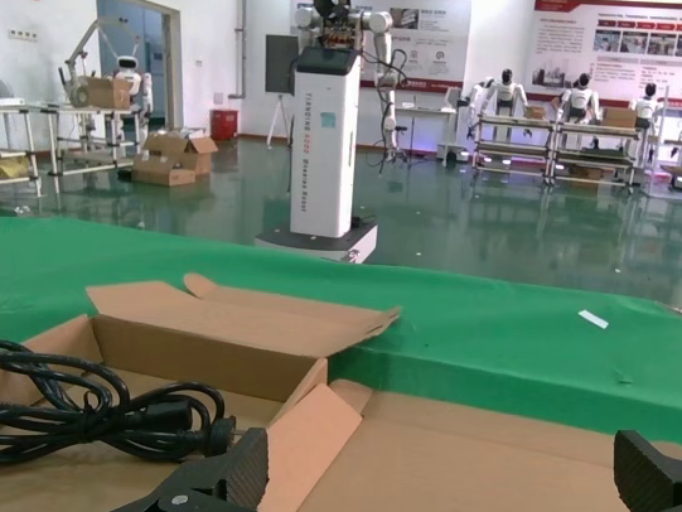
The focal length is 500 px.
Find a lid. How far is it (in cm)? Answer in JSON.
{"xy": [315, 333], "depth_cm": 53.5}
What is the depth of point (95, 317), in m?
0.489
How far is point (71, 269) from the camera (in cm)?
73.0
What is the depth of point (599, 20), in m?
5.888
